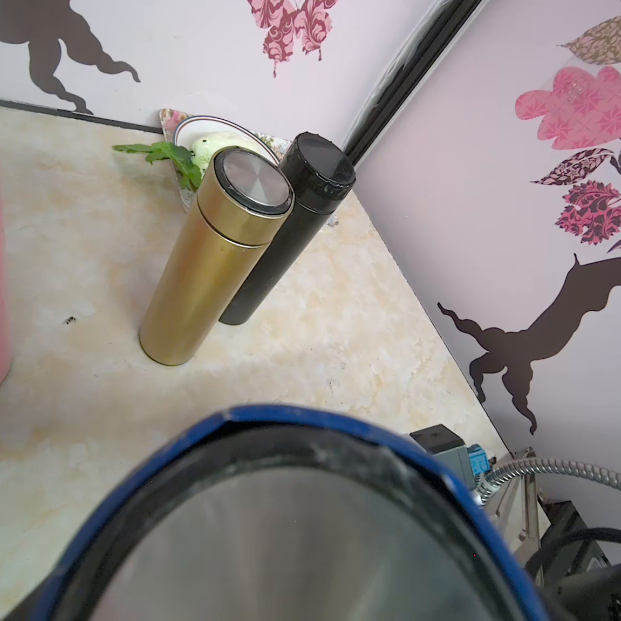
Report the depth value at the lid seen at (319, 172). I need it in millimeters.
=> 287 millimeters.
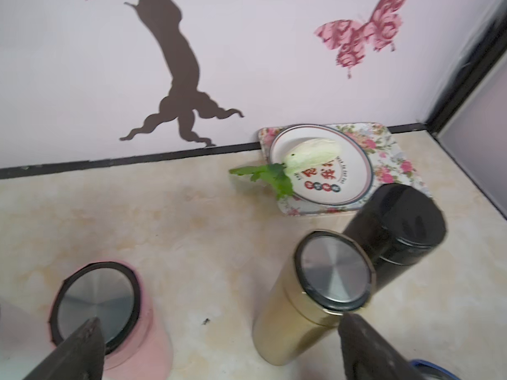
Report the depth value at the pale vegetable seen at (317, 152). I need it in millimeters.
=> 521 millimeters.
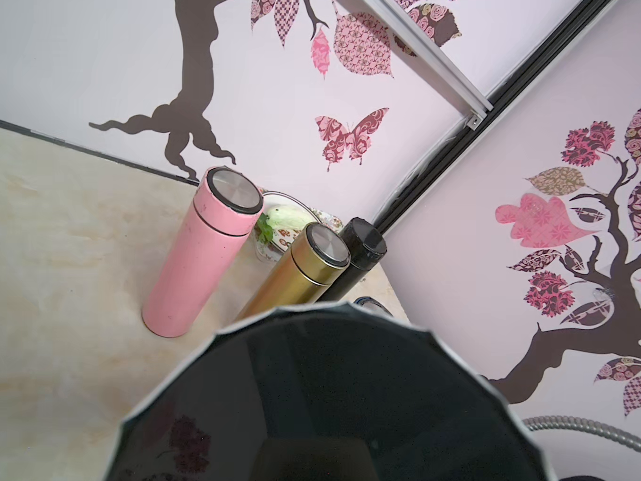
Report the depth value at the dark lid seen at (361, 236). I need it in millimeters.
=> 401 millimeters.
